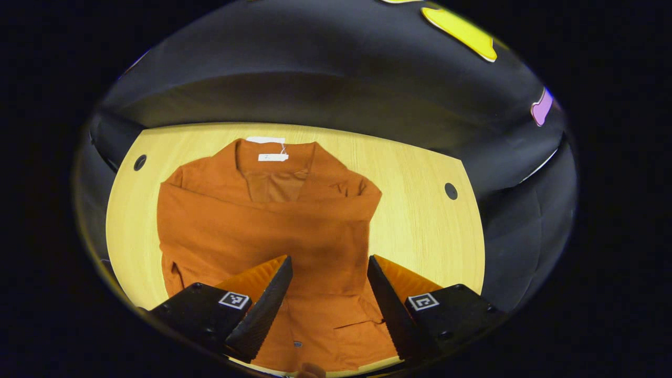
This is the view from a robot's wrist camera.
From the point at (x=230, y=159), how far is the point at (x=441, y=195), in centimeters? Around 45.3 cm, point to point.
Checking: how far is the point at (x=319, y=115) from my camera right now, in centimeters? Close to 28.0 cm.
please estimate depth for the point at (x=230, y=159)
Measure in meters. Estimated at 0.253 m.
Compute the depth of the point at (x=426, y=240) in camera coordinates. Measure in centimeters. The point at (x=426, y=240) sits about 28.0 cm away.
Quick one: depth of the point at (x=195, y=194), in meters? Its depth is about 0.219 m.
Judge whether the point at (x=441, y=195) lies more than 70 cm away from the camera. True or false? false
